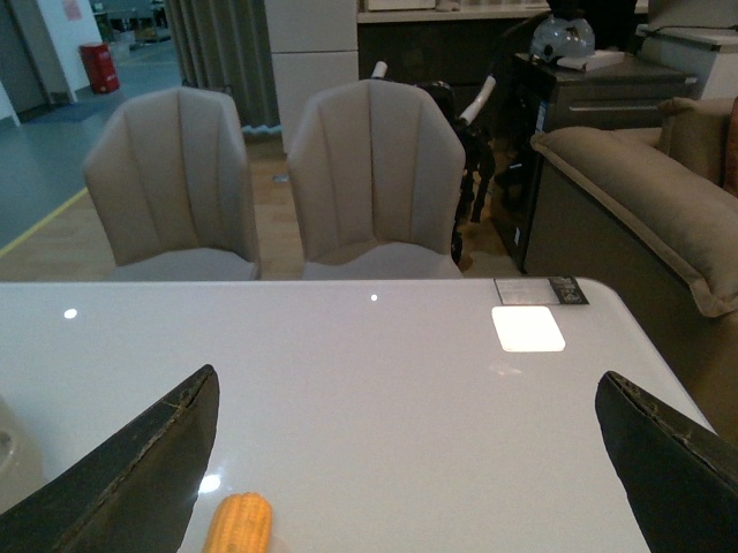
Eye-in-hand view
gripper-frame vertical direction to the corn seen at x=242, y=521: Down.
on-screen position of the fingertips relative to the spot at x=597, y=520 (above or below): Above.
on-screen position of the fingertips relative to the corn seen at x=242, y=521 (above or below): Above.
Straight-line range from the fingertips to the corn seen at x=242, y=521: 13.6in.
